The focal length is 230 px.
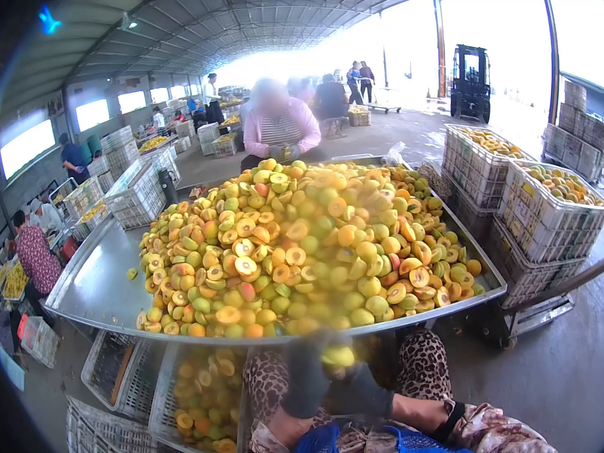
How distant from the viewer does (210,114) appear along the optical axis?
14.356 feet

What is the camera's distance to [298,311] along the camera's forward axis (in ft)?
2.055

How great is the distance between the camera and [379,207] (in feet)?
2.510

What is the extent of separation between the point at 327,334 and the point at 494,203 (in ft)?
3.218

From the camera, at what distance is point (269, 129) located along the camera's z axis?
4.833ft

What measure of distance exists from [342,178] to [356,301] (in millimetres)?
447

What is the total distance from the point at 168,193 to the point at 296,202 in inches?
39.64

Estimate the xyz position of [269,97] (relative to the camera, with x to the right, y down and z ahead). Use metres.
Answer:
(-0.247, -0.886, 1.417)

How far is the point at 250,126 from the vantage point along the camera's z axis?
1.487 metres

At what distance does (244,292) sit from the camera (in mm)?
665

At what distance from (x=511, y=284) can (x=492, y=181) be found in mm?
463

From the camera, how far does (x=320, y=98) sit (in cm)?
334.7

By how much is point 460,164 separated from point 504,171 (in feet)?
0.993

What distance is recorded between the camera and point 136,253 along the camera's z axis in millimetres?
1322

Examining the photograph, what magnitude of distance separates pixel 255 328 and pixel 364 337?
421mm

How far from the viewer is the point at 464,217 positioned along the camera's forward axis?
998 mm

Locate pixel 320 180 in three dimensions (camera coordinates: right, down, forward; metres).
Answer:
(0.063, -0.163, 0.815)

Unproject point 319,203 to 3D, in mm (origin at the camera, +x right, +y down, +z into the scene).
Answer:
(59, -79, 789)
